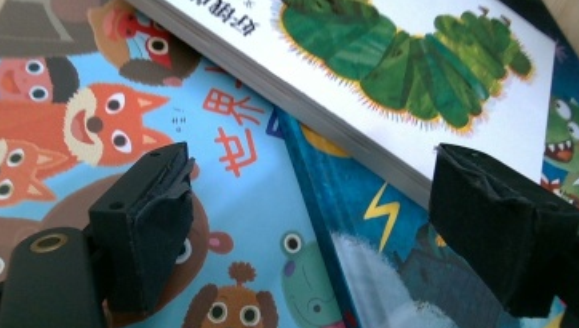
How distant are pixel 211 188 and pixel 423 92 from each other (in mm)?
88

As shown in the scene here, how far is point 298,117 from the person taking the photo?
0.13 m

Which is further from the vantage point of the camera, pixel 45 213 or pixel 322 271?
pixel 322 271

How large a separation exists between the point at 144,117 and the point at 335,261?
80 mm

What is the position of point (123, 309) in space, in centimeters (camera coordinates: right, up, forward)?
(-3.3, -2.9, 6.8)

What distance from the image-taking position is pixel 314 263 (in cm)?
11.9

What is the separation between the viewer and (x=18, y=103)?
0.10 metres

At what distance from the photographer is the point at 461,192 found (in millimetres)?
78

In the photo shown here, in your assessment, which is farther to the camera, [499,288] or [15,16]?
[15,16]

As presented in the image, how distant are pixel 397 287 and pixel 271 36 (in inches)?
3.78

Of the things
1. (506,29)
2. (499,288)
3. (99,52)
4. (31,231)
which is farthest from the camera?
(506,29)

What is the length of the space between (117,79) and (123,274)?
7.6 centimetres

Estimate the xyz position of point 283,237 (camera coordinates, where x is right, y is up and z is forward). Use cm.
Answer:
(-0.2, -2.5, 11.8)

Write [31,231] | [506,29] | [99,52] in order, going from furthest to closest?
[506,29] > [99,52] > [31,231]

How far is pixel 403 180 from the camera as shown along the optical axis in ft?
0.42

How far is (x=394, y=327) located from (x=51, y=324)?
98mm

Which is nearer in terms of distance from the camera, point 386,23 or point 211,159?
point 211,159

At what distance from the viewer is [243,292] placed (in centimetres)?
10.7

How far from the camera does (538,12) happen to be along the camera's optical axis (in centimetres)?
22.9

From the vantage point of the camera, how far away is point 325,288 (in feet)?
0.38

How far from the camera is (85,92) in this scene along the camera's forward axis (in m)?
0.11

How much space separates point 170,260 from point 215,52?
0.242 ft

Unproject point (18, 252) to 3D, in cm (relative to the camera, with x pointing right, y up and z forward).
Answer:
(-4.9, -1.6, 6.0)
